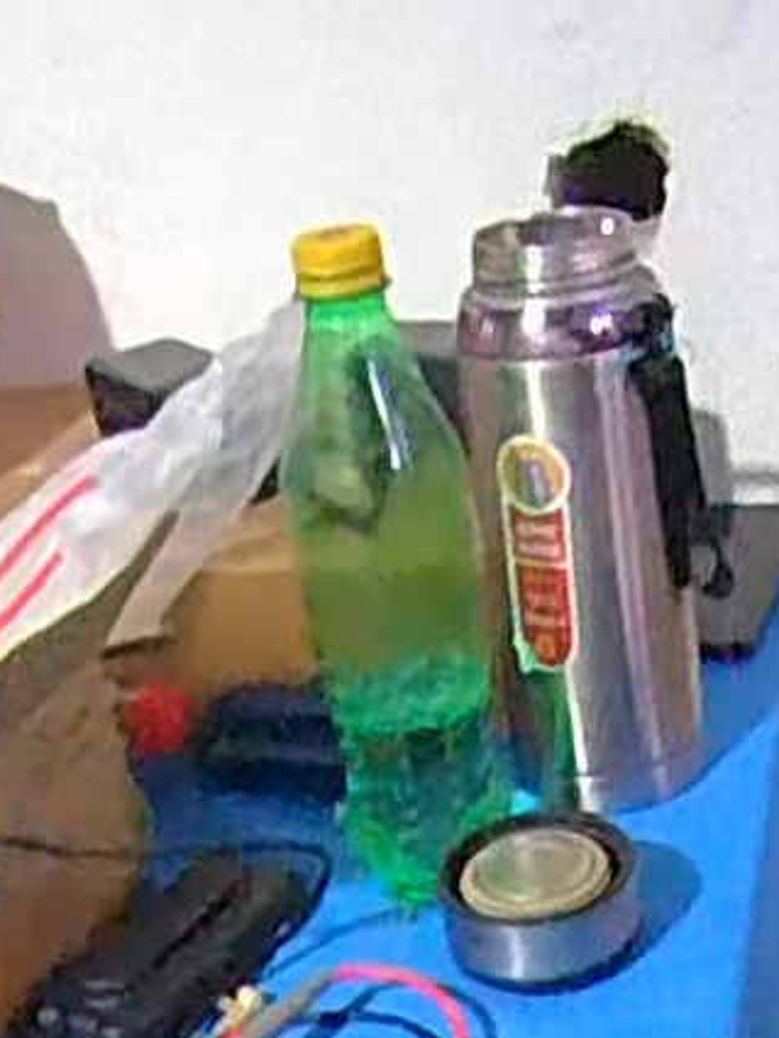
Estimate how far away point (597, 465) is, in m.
0.644
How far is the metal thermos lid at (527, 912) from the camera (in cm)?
61.5
